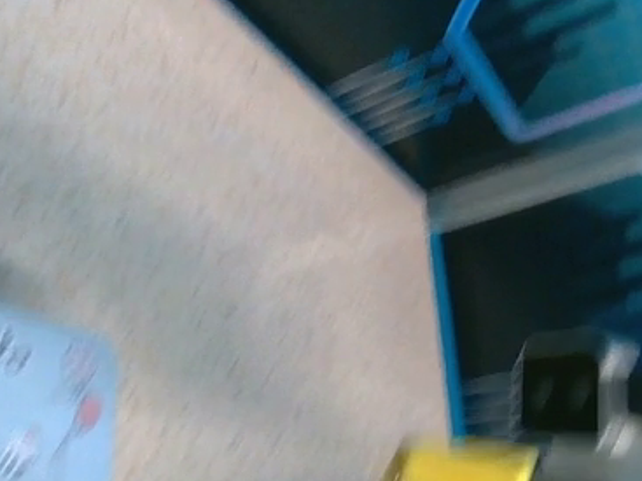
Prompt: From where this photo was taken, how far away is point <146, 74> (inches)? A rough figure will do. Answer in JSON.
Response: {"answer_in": 19}

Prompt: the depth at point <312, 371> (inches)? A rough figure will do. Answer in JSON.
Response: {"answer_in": 22}

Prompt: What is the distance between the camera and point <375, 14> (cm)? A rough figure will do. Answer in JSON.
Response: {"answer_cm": 66}

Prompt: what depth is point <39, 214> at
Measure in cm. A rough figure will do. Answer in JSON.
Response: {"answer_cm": 37}

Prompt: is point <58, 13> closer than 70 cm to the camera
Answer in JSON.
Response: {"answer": true}

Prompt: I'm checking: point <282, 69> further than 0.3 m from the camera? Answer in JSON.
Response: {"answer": true}

